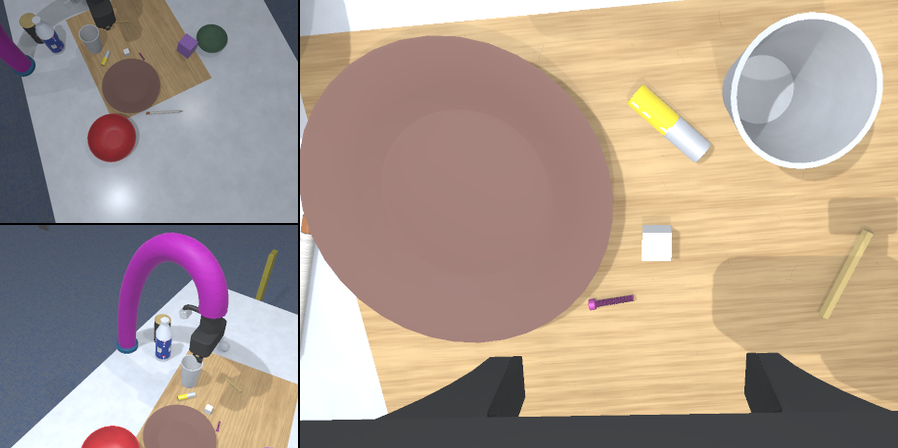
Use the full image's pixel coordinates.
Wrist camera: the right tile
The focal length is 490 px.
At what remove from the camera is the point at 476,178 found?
0.381 m

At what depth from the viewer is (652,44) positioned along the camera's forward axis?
1.130 feet

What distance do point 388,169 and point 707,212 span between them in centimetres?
24.6

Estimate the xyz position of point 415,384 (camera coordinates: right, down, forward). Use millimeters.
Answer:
(-160, 141, 444)

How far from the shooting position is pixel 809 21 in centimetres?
23.5

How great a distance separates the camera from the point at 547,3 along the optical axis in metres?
0.345

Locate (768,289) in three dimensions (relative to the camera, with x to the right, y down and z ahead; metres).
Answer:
(0.139, 0.053, 0.387)

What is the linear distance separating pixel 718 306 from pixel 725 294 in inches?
0.46

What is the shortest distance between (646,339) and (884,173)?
0.230m

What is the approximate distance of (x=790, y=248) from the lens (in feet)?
1.232

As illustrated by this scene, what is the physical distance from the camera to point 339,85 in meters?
0.351

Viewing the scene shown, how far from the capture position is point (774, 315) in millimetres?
393

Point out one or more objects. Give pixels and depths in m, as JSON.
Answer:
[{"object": "plate", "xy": [455, 189], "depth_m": 0.385}, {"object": "battery", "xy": [669, 123], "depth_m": 0.341}, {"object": "block", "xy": [657, 242], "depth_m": 0.362}, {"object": "cup", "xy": [805, 90], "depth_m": 0.319}, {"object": "bolt", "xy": [608, 302], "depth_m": 0.396}]

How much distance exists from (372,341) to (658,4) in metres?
0.357

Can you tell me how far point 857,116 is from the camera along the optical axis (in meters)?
0.250
